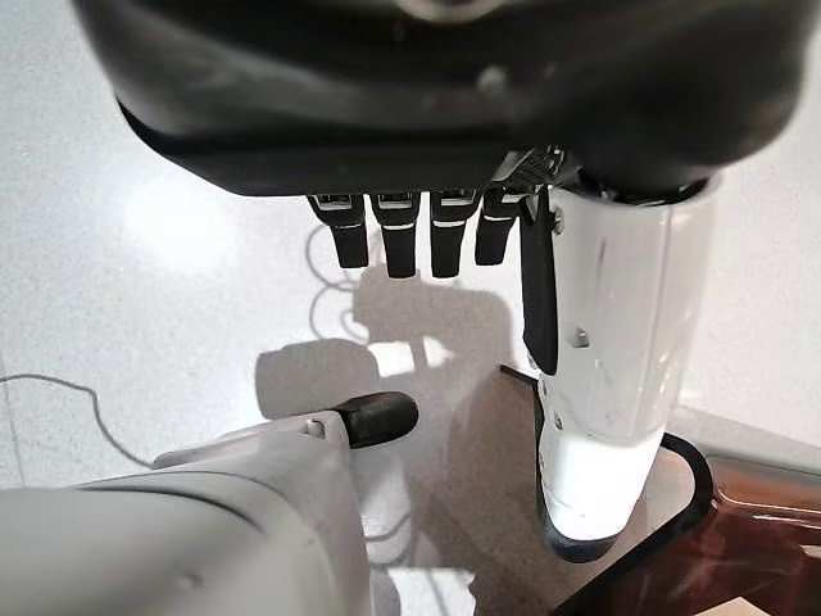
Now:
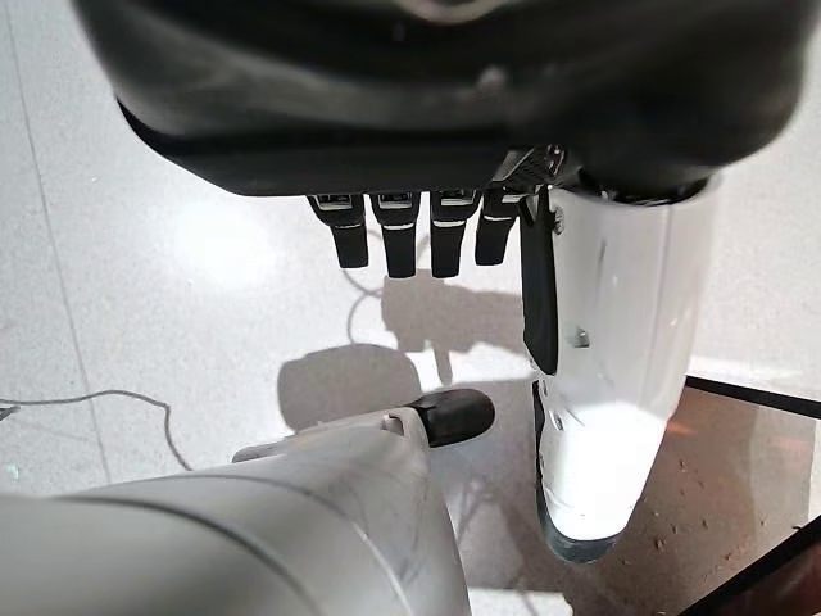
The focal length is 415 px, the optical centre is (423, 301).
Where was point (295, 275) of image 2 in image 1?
[232, 270]
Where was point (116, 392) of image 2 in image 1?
[33, 376]
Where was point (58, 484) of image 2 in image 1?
out of view
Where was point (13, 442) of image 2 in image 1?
out of view
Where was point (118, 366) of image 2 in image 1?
[36, 350]
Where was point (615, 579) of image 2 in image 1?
[518, 579]
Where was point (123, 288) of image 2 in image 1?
[48, 269]
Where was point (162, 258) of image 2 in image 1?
[92, 242]
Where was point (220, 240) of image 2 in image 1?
[155, 229]
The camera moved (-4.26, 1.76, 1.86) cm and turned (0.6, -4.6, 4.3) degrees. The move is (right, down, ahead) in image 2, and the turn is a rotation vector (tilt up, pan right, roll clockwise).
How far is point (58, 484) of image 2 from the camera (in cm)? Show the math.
Same point in image 1: out of view, so can't triangulate
Depth ≈ 52.5 cm
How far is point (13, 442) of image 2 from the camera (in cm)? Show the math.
Same point in image 1: out of view, so can't triangulate
Depth ≈ 53.0 cm
